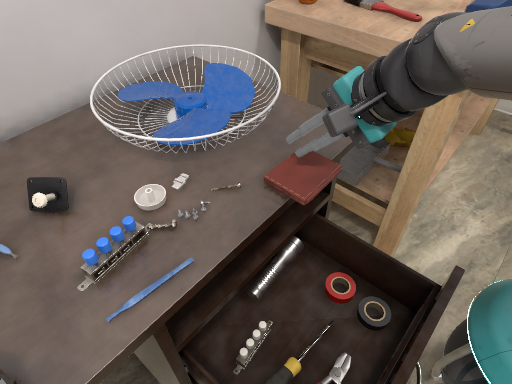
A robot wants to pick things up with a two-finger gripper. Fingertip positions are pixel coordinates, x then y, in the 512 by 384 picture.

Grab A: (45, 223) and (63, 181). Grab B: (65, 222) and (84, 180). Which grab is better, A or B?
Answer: A

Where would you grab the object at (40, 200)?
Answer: [[22, 200], [75, 194]]

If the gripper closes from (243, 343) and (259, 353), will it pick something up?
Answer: Yes

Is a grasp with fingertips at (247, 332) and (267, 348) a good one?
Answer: Yes

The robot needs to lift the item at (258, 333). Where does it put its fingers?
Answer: [[245, 338], [262, 350]]

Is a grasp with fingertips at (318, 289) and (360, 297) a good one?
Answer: Yes

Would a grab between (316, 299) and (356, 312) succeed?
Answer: No

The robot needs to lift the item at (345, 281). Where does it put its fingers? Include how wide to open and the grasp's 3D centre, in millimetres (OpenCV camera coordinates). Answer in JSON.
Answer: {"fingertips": [[325, 276], [350, 305]], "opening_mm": 77, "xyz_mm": [171, 206, 732]}

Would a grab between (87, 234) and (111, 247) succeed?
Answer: No

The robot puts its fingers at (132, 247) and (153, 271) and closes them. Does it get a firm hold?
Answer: No

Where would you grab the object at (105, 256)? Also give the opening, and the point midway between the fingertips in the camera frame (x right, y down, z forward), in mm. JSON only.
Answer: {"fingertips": [[90, 247], [135, 261]], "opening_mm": 67, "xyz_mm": [-178, 78, 434]}

